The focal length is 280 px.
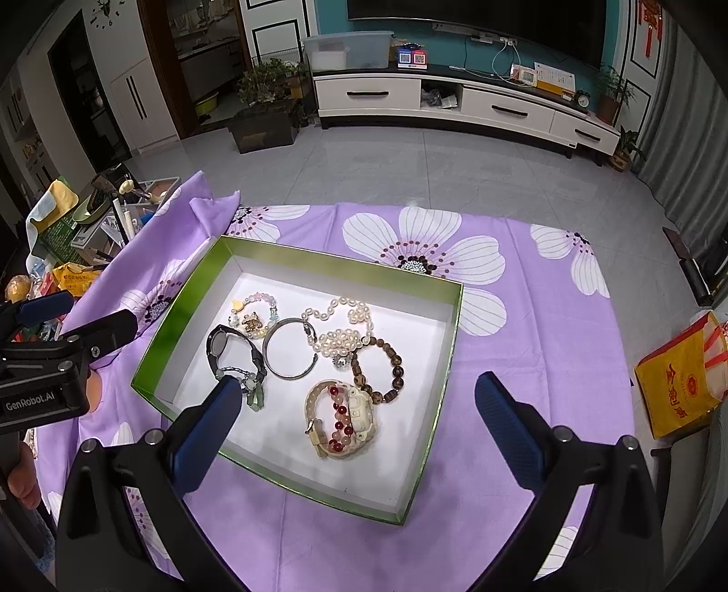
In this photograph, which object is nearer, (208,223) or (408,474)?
(408,474)

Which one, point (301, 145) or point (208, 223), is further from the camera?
point (301, 145)

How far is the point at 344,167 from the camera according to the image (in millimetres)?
1248

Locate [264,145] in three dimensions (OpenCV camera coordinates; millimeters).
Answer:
(-574, -896, 1431)

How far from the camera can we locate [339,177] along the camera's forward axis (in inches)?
47.41

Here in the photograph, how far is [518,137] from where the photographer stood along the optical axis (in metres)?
1.340

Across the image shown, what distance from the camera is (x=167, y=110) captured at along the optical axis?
1581 mm

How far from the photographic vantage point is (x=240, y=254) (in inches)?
12.44

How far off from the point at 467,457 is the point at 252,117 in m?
1.738

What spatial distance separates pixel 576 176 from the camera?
1212 mm

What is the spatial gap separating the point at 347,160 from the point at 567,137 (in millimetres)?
1418

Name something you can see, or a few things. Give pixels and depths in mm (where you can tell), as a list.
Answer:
- teal wall (331,17)
- pearl strand (341,332)
- green-rimmed box (181,313): 261 mm
- white tv cabinet (463,103): 1226 mm
- dark watch (227,345): 295 mm

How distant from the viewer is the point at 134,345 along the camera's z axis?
28.9 centimetres

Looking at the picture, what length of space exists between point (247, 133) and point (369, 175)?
0.825 m

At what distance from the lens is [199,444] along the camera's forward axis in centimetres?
6.5

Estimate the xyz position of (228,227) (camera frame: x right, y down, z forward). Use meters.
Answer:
(-0.209, -0.108, 0.401)

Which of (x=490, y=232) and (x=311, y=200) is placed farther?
(x=311, y=200)

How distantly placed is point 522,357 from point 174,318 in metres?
0.380
